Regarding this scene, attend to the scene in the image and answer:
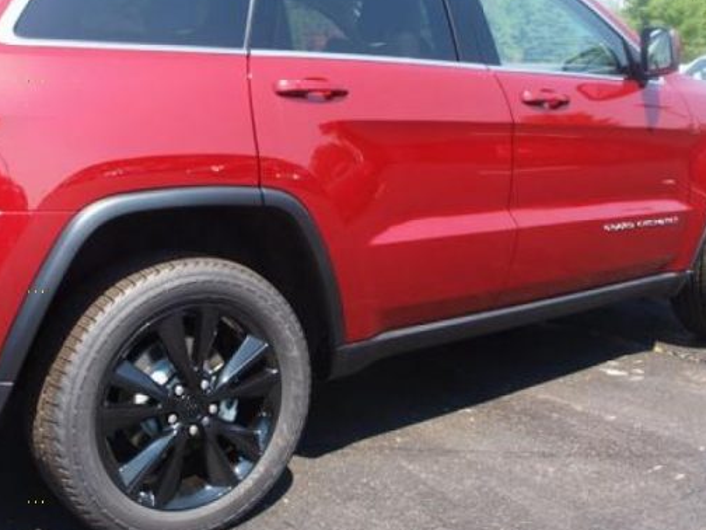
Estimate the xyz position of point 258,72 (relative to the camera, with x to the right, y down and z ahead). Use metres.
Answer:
(-0.28, -0.56, 2.69)

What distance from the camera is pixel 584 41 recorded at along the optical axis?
3.88m

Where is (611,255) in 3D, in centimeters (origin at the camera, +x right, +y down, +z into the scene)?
(105, -4, 384)

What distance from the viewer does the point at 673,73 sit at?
160 inches

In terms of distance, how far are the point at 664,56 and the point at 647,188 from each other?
22.2 inches

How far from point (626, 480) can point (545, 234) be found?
0.90 m

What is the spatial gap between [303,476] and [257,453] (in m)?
0.42

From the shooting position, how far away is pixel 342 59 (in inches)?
115

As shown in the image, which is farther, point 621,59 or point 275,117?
point 621,59

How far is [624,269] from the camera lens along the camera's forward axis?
156 inches

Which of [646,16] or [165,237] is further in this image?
[646,16]

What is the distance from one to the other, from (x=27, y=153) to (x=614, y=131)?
94.7 inches

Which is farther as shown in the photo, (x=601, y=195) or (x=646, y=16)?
(x=646, y=16)

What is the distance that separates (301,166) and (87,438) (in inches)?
37.9

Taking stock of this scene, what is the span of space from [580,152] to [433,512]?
1521mm

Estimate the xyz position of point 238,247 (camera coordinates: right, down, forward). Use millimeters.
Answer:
(-352, -54, 2860)

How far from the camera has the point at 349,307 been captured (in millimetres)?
2950

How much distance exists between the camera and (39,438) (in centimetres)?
244

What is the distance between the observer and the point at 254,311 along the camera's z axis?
271 cm

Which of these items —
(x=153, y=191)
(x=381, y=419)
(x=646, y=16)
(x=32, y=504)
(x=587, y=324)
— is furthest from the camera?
(x=646, y=16)

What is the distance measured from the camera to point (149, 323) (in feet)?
8.29

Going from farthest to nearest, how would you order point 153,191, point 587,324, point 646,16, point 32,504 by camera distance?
point 646,16 → point 587,324 → point 32,504 → point 153,191

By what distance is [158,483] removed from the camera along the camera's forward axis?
104 inches
